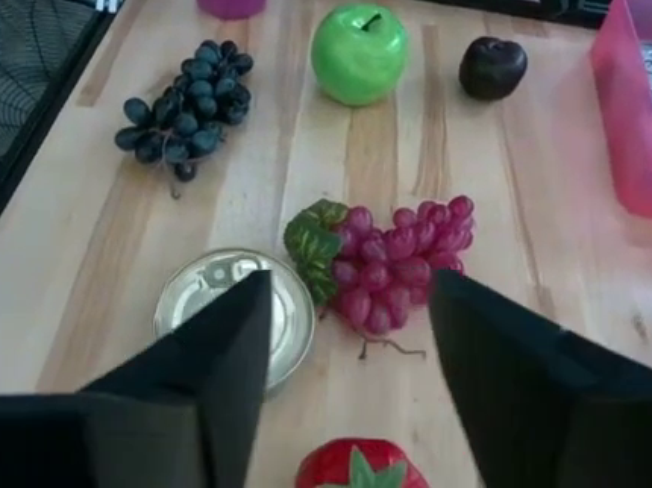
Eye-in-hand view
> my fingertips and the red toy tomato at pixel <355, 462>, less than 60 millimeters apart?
No
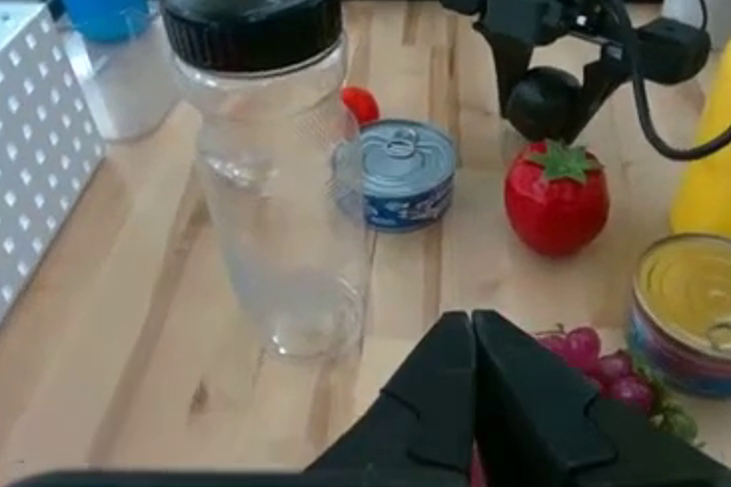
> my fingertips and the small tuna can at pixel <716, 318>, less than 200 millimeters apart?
No
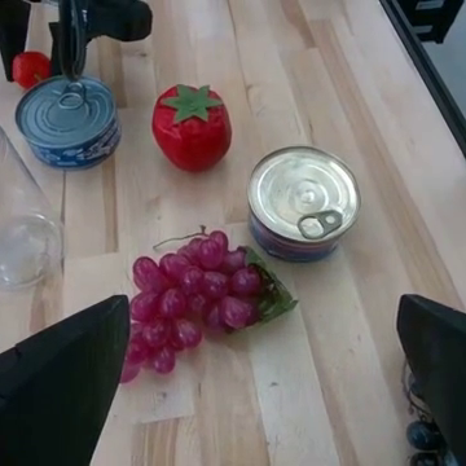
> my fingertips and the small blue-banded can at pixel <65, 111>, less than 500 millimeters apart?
Yes
